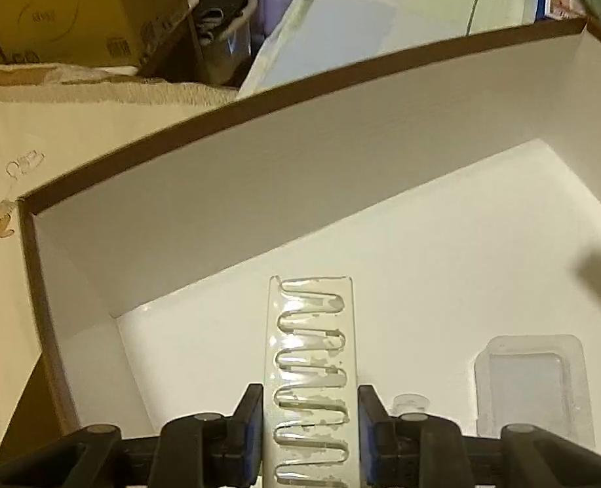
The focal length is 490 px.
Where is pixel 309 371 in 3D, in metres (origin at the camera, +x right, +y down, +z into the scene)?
(0.003, 0.036, 0.137)

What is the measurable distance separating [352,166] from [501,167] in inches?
5.15

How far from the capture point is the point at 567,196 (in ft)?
1.04

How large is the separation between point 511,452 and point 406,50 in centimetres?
19.5

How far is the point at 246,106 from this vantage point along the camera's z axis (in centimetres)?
20.6

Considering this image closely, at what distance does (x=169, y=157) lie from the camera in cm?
20.4

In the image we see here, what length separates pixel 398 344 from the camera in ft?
0.86

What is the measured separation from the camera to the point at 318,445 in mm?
126

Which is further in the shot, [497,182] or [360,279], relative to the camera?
[497,182]

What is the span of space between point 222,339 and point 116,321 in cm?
6.7

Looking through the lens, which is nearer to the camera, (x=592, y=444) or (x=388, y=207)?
(x=592, y=444)

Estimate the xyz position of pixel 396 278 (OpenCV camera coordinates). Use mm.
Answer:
(57, 20, 286)

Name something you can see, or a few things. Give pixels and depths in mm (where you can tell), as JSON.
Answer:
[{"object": "white box", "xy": [390, 136], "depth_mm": 264}, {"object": "clear blister tray", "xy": [310, 384]}]

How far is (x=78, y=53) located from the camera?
0.93 m

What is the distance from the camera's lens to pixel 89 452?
0.08m

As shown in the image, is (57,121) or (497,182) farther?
(57,121)

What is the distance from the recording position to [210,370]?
0.26 metres

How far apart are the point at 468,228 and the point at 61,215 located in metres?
0.24
